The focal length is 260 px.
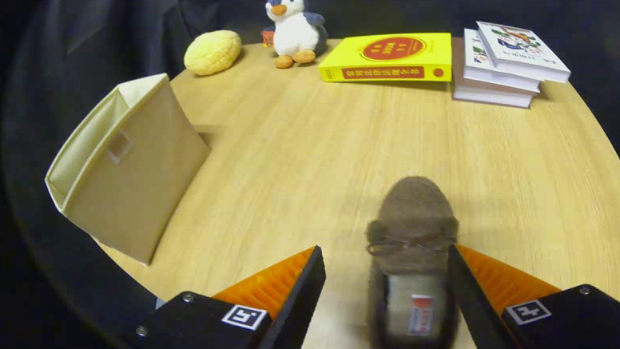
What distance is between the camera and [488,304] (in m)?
0.072

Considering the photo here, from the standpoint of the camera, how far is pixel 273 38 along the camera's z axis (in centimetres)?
57.1

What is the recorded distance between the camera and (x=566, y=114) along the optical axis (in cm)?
28.4

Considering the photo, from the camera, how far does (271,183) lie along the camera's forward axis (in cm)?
37.1

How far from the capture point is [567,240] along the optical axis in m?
0.183

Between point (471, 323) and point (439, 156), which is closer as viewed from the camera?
point (471, 323)

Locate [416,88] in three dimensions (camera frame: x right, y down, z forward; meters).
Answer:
(0.187, -0.179, 0.419)

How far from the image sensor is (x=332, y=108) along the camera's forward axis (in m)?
0.437

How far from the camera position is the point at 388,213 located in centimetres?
22.1

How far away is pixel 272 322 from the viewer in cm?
8.4

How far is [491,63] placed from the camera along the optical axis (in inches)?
12.84

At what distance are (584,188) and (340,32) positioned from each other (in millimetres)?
789

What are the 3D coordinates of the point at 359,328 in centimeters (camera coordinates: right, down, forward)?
(3.4, 17.9, 21.7)

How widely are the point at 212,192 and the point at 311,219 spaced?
0.572ft

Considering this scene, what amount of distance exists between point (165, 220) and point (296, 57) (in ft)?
1.567

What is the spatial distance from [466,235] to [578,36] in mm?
747

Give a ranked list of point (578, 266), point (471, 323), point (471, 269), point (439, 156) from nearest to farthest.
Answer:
point (471, 323), point (471, 269), point (578, 266), point (439, 156)

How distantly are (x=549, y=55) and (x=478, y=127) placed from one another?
0.257m

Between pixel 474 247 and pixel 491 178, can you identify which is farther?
pixel 491 178

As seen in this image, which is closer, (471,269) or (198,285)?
(471,269)

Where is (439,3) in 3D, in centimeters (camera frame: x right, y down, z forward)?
(30.9, -51.7, 48.4)

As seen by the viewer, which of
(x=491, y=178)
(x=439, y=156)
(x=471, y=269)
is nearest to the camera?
(x=471, y=269)

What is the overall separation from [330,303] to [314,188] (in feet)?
0.553
